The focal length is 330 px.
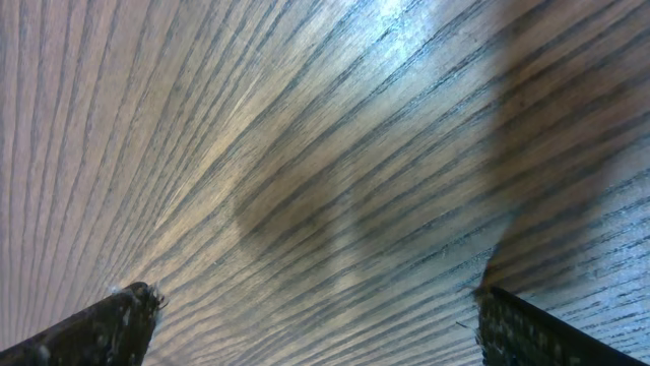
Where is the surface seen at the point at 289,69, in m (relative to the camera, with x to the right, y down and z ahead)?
(-0.009, -0.032, 0.095)

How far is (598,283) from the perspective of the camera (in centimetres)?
8.6

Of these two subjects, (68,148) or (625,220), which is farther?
(68,148)

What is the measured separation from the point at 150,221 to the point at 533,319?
14.8 centimetres

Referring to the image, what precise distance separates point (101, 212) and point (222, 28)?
0.399 ft

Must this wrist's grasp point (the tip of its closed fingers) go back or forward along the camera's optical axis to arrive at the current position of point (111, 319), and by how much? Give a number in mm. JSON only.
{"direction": "back", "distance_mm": 21}

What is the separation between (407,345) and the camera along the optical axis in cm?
12.1

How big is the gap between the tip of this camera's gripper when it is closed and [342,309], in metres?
0.035

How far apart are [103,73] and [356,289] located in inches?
4.93

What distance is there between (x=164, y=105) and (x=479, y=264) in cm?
11.8

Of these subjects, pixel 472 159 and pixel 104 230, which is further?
pixel 104 230

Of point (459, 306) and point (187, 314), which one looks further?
point (187, 314)

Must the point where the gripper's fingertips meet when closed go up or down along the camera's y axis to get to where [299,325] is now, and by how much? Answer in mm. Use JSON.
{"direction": "down", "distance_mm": 26}

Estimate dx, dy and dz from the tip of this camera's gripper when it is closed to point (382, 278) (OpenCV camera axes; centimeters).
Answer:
(2.1, -0.2, 1.8)

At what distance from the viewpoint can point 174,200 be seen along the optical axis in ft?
0.454

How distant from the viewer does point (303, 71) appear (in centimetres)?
9.4

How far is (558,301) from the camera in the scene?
9.2cm

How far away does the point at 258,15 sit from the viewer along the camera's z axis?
0.303 ft

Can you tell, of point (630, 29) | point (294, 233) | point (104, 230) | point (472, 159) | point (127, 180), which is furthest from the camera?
point (104, 230)

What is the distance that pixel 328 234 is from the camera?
11.4cm

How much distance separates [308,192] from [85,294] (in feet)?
0.626

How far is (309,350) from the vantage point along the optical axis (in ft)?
0.472

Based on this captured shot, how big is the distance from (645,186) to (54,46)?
195 millimetres

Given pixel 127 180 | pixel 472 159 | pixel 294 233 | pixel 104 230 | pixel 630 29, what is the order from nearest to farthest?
pixel 630 29, pixel 472 159, pixel 294 233, pixel 127 180, pixel 104 230

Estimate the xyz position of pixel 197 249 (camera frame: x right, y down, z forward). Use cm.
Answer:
(-5.5, 3.0, 14.5)

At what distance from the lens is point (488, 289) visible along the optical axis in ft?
0.325

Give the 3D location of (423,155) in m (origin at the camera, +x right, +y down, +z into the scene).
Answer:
(0.028, -0.007, 0.090)
